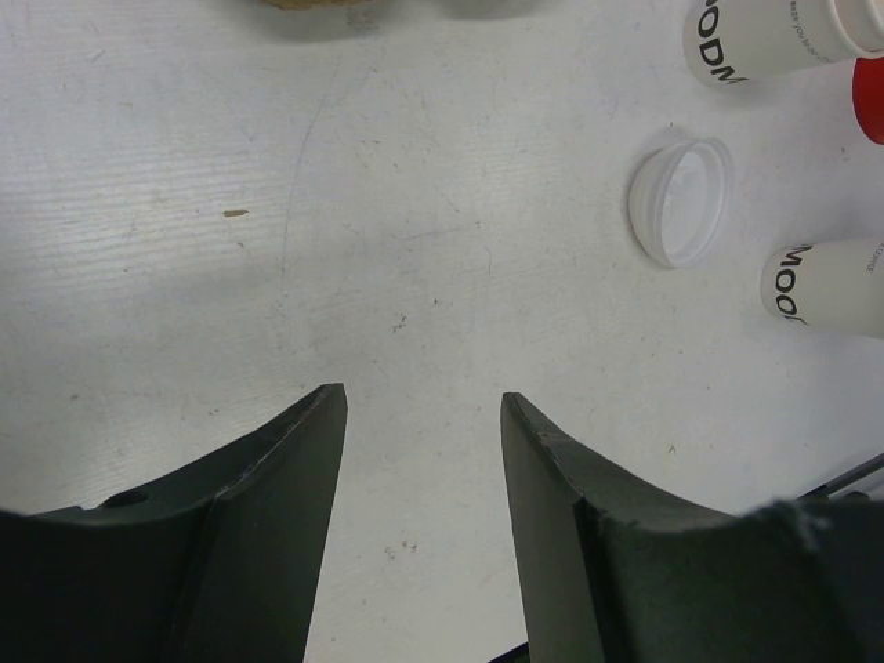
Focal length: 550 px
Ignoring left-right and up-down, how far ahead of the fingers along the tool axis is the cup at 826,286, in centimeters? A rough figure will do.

Close to 21 cm.

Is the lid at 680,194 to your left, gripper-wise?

no

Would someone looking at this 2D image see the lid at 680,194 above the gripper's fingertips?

Yes.

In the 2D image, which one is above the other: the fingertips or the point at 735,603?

The fingertips appear above the point at 735,603 in the 2D image.

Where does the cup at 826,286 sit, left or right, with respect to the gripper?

Going by the photo, right.

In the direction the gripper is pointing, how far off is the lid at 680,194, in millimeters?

Roughly 251 mm.

